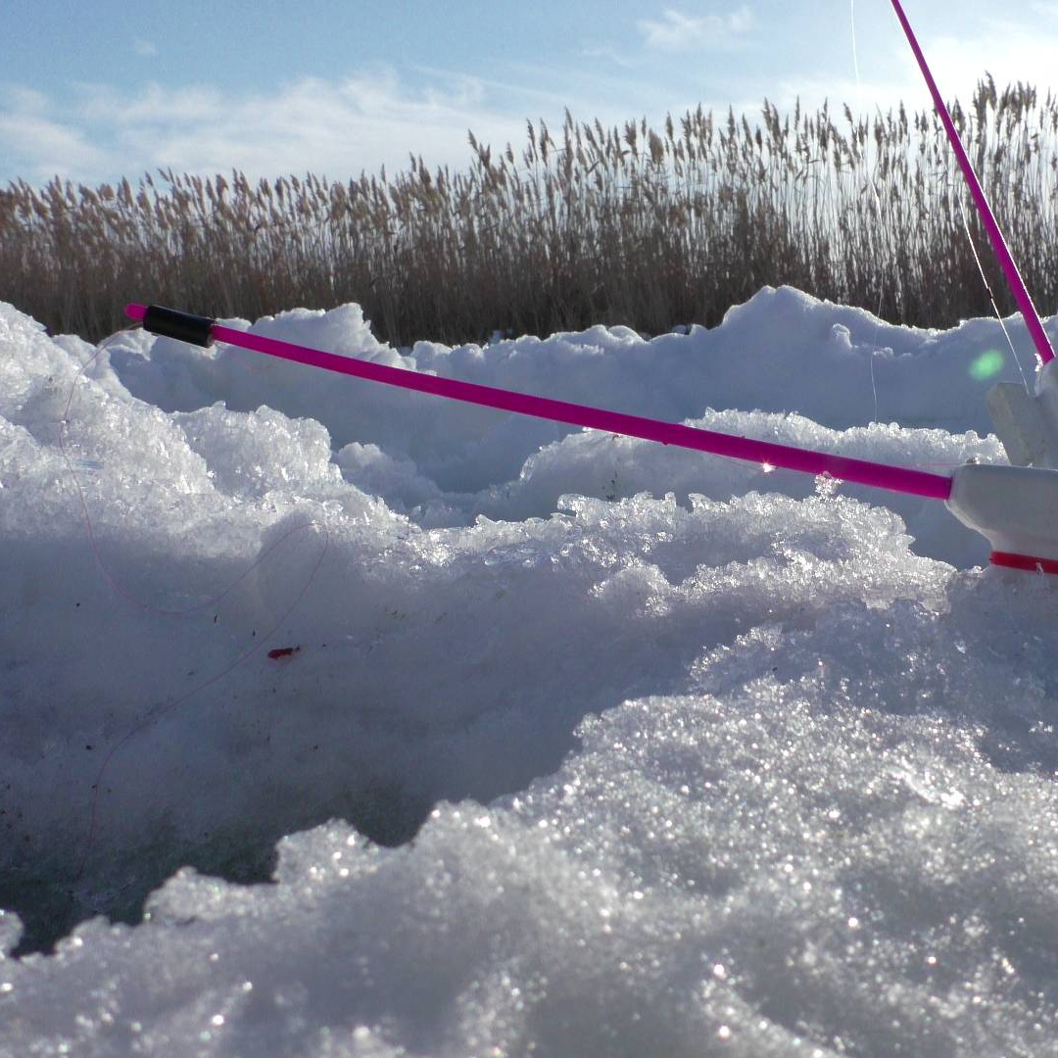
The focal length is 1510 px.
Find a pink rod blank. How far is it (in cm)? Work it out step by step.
Pixel: (598, 418)
Edge pixels: (123, 312), (947, 492)
Span in pixels = sqrt((947 - 123)^2 + (492 - 312)^2) = 843 px
Real span: about 14.0 cm
Distance from the camera = focal length * real span / span in pixels = 1510 * 14.0 / 843 = 25.1 cm
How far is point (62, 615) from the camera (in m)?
0.269
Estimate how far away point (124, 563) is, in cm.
28.0
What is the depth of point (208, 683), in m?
0.263
